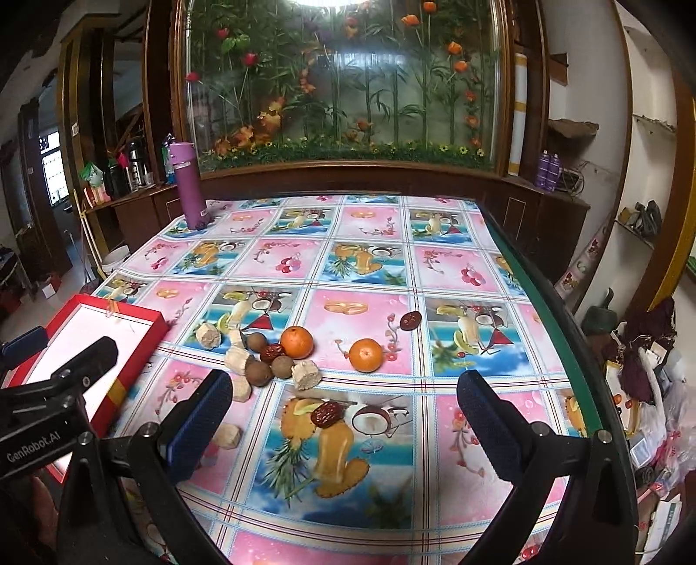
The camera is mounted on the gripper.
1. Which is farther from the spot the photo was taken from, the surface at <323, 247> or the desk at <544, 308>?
the surface at <323, 247>
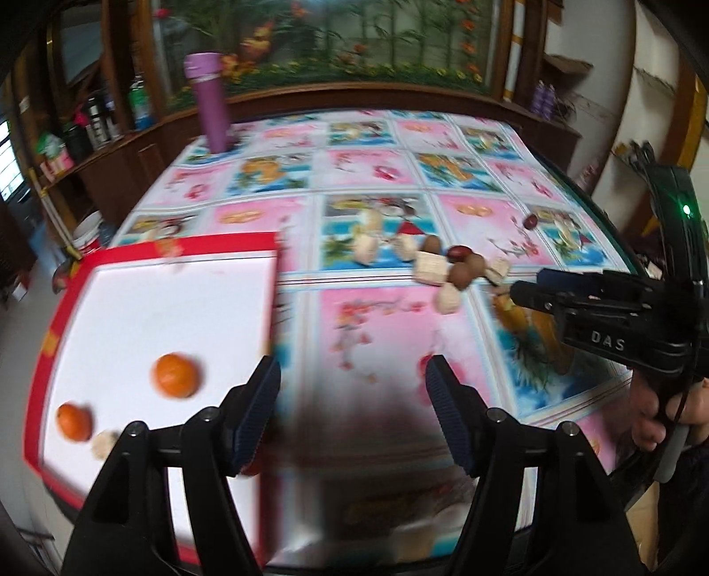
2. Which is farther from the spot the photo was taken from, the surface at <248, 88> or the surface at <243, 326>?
the surface at <248, 88>
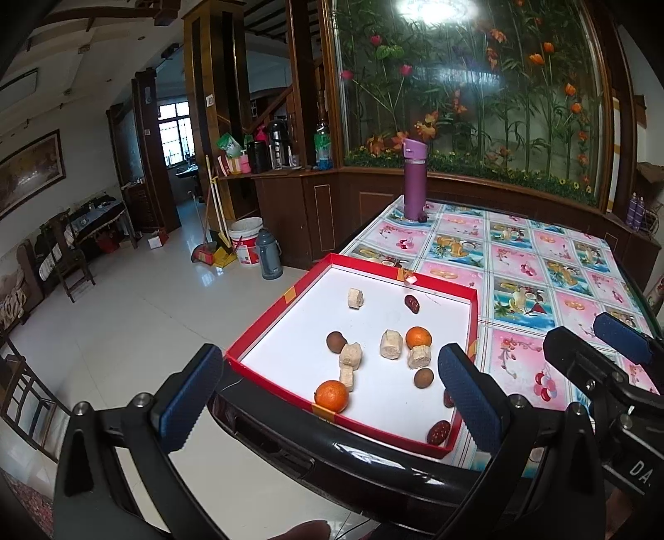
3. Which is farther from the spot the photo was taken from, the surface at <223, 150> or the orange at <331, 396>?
the surface at <223, 150>
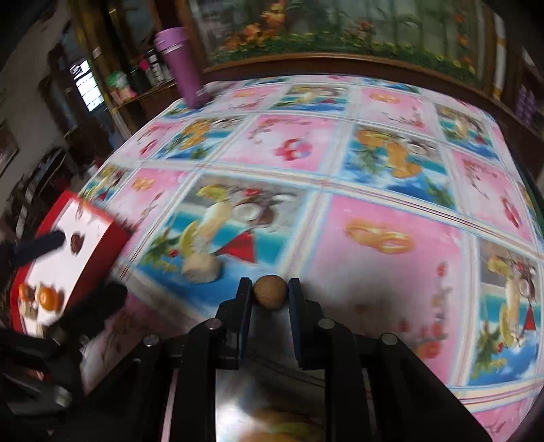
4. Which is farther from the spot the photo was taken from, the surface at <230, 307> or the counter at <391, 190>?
the counter at <391, 190>
